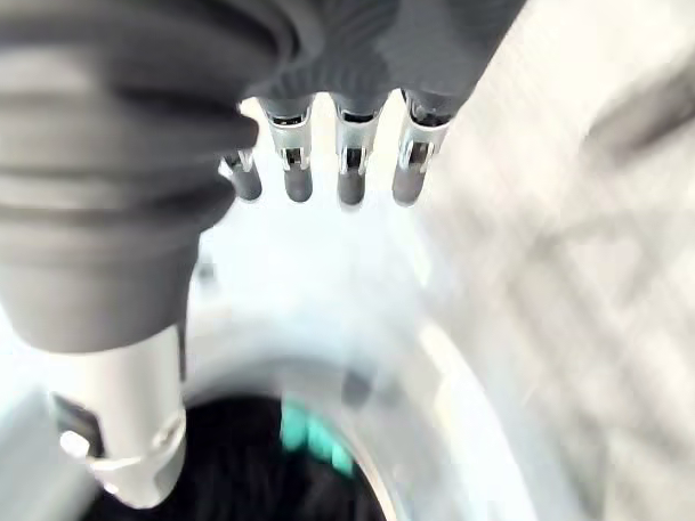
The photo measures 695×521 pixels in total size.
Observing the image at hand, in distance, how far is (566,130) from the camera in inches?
16.38

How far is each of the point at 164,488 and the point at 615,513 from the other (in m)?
0.598

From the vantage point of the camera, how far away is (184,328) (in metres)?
0.063

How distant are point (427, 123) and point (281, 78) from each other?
0.066 meters

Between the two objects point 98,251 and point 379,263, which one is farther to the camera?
point 379,263

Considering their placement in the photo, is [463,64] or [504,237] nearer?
[463,64]

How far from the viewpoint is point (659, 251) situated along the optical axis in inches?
15.56

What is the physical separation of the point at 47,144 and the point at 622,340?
525 mm

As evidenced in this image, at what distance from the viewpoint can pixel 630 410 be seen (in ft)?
1.403

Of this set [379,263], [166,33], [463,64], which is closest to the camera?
[166,33]

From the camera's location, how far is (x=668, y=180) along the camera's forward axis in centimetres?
38.3

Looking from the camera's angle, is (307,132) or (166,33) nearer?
(166,33)

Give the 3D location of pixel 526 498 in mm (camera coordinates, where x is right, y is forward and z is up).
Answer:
(148, 297, -198)

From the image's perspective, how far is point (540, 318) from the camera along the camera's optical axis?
45.7 cm

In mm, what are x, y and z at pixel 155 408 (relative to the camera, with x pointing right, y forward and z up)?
(-33, 59, -26)

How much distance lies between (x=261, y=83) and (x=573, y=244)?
45.7 centimetres

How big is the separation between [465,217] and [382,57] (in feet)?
1.311

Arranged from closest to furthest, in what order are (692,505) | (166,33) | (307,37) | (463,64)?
(166,33) < (307,37) < (463,64) < (692,505)

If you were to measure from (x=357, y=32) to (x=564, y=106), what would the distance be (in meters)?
0.434

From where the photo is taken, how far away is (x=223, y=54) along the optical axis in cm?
5.0

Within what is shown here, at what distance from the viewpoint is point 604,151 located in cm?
40.4

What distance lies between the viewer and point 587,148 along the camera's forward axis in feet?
1.346

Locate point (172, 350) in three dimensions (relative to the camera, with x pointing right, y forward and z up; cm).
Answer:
(-3.1, 6.0, -1.6)
